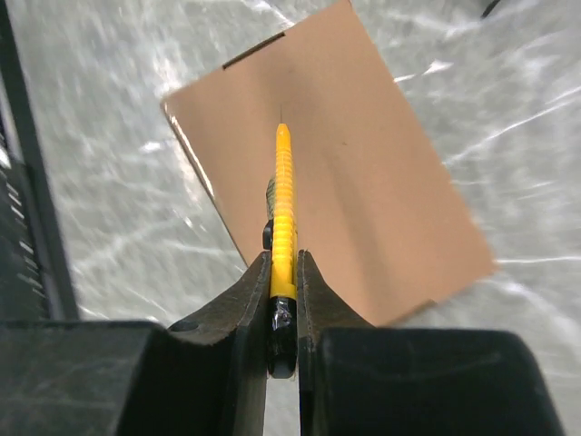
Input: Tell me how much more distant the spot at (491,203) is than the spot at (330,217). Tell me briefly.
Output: By about 0.058 metres.
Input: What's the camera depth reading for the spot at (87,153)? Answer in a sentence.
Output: Its depth is about 0.370 metres.
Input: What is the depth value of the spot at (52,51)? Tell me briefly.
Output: Estimated at 0.374 metres.
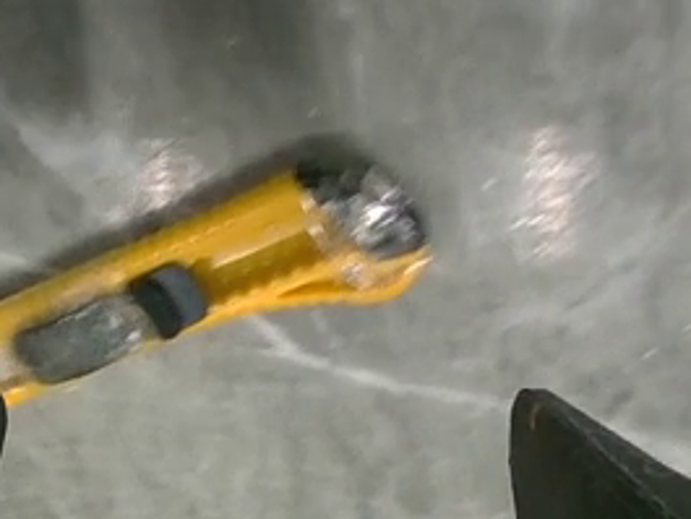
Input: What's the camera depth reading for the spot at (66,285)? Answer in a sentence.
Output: Its depth is about 0.206 metres.
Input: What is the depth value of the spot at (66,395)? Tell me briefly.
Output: Estimated at 0.223 metres.
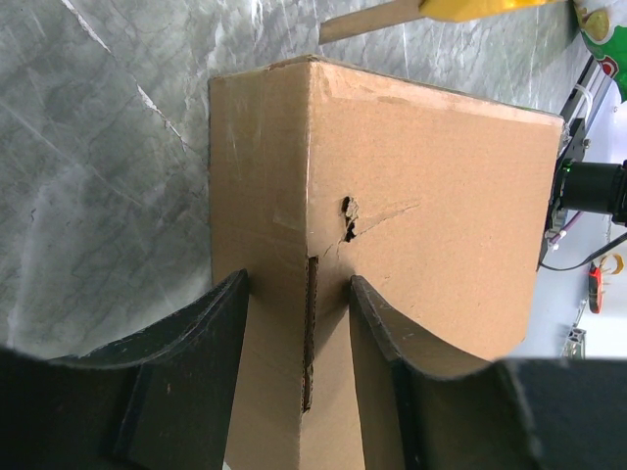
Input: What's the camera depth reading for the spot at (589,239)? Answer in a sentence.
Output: Its depth is about 0.753 metres.
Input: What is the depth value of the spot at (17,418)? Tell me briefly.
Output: Estimated at 0.038 metres.
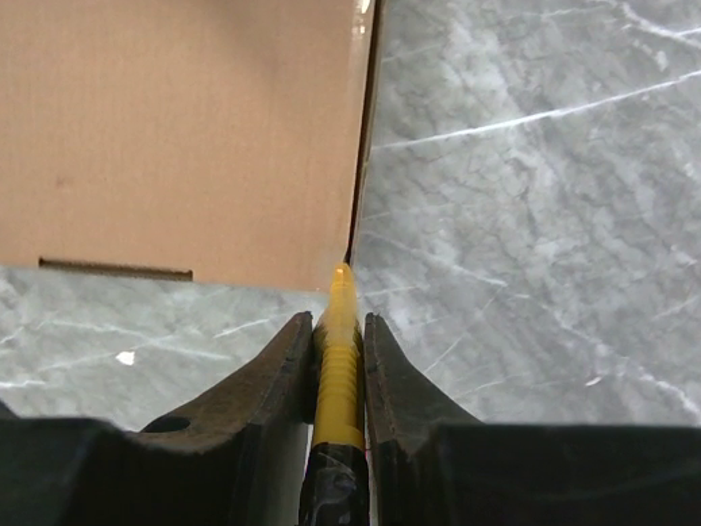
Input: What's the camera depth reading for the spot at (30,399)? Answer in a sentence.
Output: Its depth is about 0.294 metres.
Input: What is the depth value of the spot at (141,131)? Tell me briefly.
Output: Estimated at 0.196 metres.
